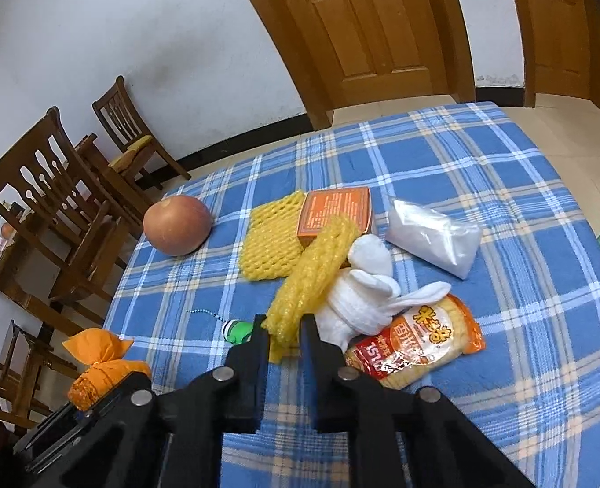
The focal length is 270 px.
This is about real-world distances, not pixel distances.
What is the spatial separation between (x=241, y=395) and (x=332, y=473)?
10.6 centimetres

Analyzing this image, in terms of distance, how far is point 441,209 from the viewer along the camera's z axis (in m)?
0.20

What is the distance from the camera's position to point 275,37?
1.07m

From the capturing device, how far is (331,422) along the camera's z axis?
6.4cm

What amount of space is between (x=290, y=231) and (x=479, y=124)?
0.25 m

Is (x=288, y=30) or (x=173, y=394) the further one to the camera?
(x=288, y=30)

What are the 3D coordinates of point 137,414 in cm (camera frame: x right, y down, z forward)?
(-4.4, 4.6, 5.3)

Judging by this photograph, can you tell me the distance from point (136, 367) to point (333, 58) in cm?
168.1

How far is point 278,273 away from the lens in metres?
0.21

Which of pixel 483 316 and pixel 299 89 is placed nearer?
pixel 483 316

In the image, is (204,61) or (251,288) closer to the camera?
(251,288)

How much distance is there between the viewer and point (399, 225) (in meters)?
0.18

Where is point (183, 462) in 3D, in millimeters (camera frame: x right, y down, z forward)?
(-25, 48, 40)

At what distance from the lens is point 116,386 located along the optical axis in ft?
0.39

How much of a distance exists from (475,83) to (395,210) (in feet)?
4.89

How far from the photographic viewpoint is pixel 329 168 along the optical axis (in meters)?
0.29

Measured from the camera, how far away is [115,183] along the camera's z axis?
1.04 m
